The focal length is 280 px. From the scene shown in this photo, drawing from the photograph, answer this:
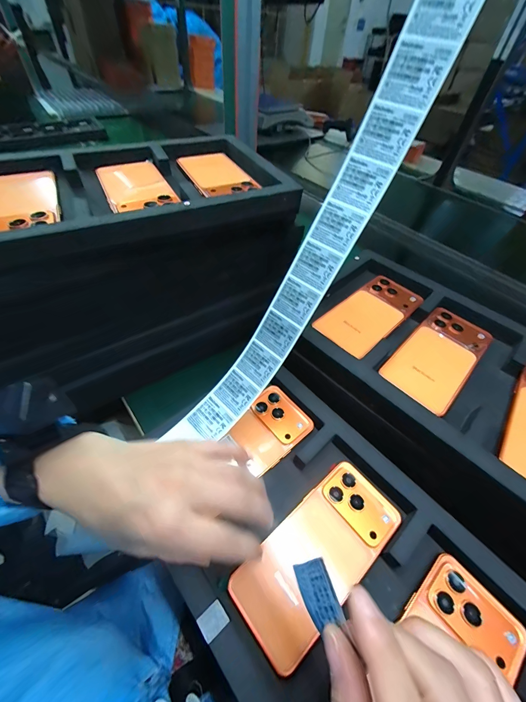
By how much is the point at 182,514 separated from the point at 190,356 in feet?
1.03

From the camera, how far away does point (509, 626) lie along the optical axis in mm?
230

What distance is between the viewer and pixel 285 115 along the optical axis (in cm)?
136.3

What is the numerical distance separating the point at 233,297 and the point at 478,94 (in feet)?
3.69

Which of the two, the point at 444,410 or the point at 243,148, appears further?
the point at 243,148

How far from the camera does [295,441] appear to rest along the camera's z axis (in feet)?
1.07

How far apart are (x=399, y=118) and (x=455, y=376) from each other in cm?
25.4

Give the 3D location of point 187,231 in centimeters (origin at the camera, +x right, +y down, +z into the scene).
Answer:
(-8.3, -13.1, 31.2)

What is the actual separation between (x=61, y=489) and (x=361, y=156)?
33.1 cm

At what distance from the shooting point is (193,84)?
82.41 inches

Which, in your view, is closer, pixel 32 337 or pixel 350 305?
pixel 32 337

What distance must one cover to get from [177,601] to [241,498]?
36.6cm

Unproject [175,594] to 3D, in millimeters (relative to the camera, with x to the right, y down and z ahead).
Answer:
(-130, 362, 423)

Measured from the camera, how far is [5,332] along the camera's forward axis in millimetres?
292

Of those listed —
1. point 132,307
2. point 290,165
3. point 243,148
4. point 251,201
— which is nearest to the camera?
point 251,201

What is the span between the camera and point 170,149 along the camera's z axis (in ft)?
1.37

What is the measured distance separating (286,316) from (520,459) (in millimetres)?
252

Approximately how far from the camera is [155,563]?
18.12 inches

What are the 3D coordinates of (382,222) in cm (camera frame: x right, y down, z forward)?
(35.7, -38.1, 84.7)

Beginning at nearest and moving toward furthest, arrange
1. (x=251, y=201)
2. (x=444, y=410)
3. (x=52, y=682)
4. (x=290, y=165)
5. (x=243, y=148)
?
(x=52, y=682) < (x=444, y=410) < (x=251, y=201) < (x=243, y=148) < (x=290, y=165)

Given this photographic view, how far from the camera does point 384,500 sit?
28.8cm

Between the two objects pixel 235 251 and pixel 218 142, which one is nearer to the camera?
pixel 235 251

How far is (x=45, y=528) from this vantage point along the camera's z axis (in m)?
0.47
